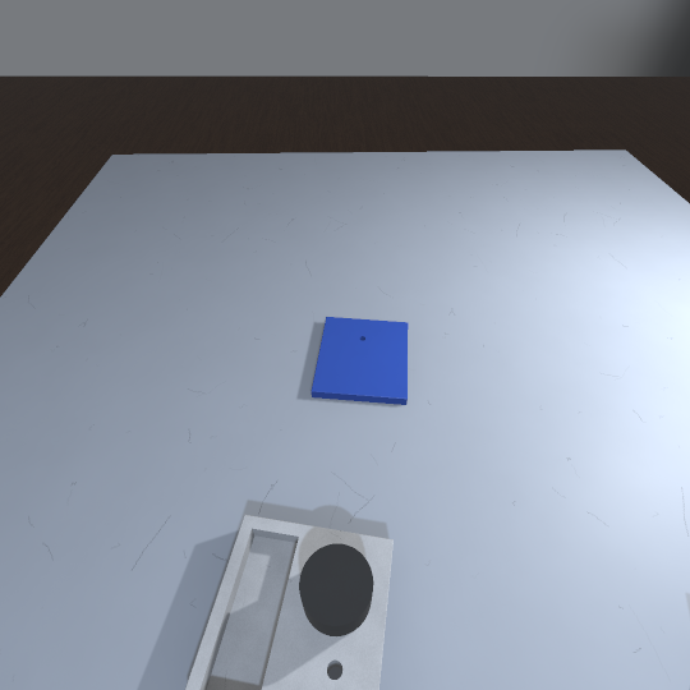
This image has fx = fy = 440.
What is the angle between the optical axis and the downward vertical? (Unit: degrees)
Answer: about 43°
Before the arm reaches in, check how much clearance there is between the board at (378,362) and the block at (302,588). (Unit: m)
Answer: about 0.119 meters
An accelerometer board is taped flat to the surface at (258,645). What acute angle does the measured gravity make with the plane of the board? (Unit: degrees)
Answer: about 90°
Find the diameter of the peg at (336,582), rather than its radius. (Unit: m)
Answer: about 0.042 meters
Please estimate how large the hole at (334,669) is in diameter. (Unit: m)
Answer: about 0.009 meters
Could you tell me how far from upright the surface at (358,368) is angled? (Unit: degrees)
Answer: about 90°
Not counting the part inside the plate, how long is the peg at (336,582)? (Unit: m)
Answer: about 0.026 meters
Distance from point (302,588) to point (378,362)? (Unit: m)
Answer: about 0.212 meters
